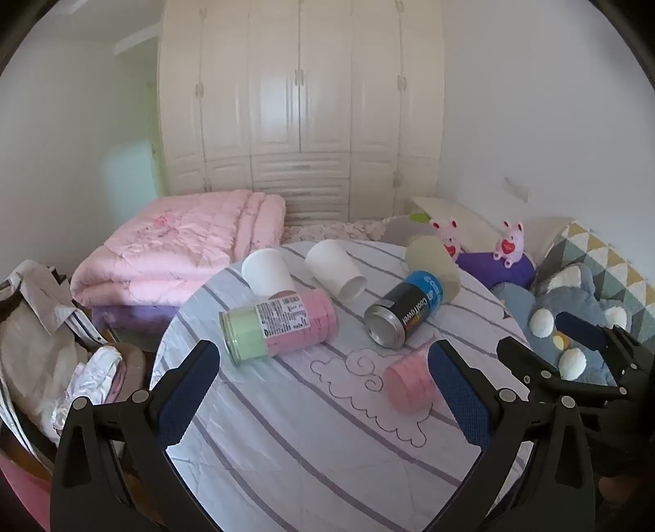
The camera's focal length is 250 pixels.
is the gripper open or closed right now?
it's open
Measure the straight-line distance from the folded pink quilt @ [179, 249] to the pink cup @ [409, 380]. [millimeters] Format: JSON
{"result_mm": 905}
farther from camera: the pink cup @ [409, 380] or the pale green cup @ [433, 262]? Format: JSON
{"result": "pale green cup"}
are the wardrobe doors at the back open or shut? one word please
shut
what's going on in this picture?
black grippers are in front of a round table with a striped cloth, with cups and a can lying on it, in a bedroom with a pink quilt, plush toys and a big white wardrobe.
